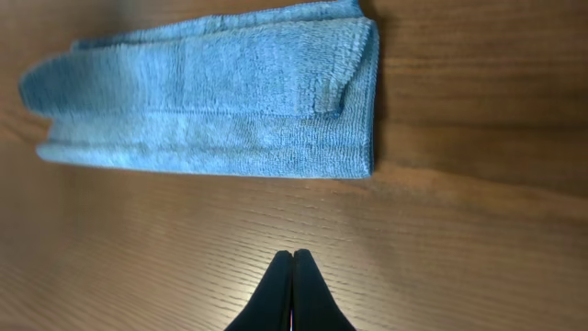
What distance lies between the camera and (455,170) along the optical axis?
168 millimetres

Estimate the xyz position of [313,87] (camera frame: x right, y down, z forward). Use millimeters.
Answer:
(13, -43, 168)

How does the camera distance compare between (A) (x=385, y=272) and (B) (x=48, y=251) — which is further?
(B) (x=48, y=251)

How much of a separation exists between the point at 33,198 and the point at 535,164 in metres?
0.432

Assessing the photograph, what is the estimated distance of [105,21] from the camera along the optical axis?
29.2cm

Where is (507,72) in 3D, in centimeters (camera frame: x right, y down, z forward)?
(11.9, -5.1, 16.2)

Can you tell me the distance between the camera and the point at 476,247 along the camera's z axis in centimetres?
16.1

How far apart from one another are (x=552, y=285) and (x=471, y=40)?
0.447 ft

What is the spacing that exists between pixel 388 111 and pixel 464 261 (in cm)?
9.6

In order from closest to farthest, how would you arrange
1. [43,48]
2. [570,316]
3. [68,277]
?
[570,316], [68,277], [43,48]

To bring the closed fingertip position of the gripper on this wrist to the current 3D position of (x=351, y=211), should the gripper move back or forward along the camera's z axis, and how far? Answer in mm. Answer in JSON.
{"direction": "forward", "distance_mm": 93}

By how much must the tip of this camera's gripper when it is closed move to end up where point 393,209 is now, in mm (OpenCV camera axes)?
(62, -8, 84)

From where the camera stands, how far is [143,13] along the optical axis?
272mm

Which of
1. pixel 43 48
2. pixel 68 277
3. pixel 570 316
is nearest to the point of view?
pixel 570 316

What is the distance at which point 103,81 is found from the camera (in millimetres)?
260

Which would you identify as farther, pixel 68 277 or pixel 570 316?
pixel 68 277

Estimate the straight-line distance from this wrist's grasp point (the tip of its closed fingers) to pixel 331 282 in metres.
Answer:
0.106

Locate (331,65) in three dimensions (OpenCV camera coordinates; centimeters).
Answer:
(2.2, -5.4, 16.4)

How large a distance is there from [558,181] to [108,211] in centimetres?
32.6

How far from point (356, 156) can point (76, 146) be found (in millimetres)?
252

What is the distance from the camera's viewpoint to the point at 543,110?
6.10 inches

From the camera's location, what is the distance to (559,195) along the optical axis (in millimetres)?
150

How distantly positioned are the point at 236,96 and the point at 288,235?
0.103 m

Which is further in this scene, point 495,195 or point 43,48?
point 43,48

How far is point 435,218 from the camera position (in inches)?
6.69

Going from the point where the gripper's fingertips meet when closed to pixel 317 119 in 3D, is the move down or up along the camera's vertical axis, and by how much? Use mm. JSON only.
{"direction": "up", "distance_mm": 62}

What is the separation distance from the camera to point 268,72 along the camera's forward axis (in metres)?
0.195
